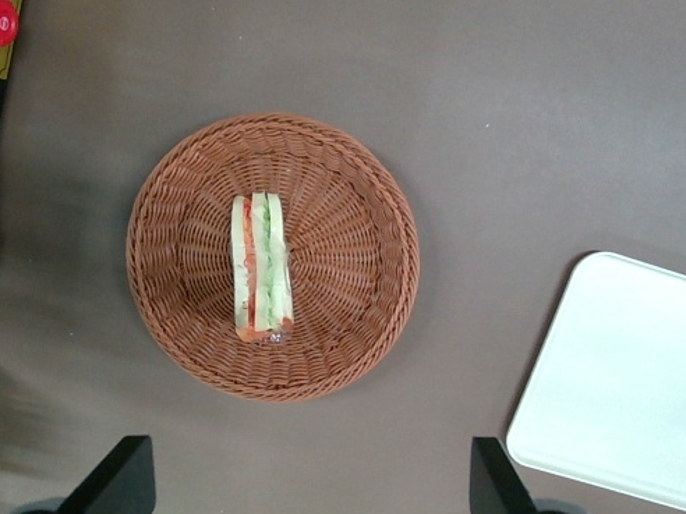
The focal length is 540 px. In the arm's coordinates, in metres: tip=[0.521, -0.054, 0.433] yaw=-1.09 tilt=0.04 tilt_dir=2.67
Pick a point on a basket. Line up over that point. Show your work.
Basket: pixel (353, 209)
Where the gripper would land: (354, 247)
Offset right in the image ≈ 0.000 m
Offset up in the image ≈ 0.041 m
Image right, in the arm's axes = (cos(yaw), sin(yaw)) = (cos(-1.09), sin(-1.09)) = (0.462, -0.887)
Image up, in the arm's axes = (-sin(yaw), cos(yaw)) = (0.887, 0.462)
Move = offset right · image right + offset up · image up = 0.000 · (0.462, -0.887) + 0.041 · (0.887, 0.462) = (0.036, 0.019) m
Target = tip + move = (0.521, -0.054) + (0.036, 0.019) = (0.557, -0.035) m
Distance to move = √(0.036² + 0.019²) = 0.041 m
Lined up before moving (within 0.02 m)? 0.041 ≥ 0.02, so no
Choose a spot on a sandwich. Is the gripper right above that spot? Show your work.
Sandwich: pixel (262, 269)
Where the gripper would land: (354, 247)
Offset right in the image ≈ -0.084 m
Offset up in the image ≈ -0.009 m
Image right, in the arm's axes = (cos(yaw), sin(yaw)) = (cos(-1.09), sin(-1.09)) = (0.462, -0.887)
Image up, in the arm's axes = (-sin(yaw), cos(yaw)) = (0.887, 0.462)
Move = offset right · image right + offset up · image up = -0.084 · (0.462, -0.887) + (-0.009) · (0.887, 0.462) = (-0.047, 0.070) m
Target = tip + move = (0.521, -0.054) + (-0.047, 0.070) = (0.474, 0.016) m
Distance to move = √((-0.047)² + 0.070²) = 0.084 m
Lined up (within 0.02 m)? 0.084 ≥ 0.02, so no
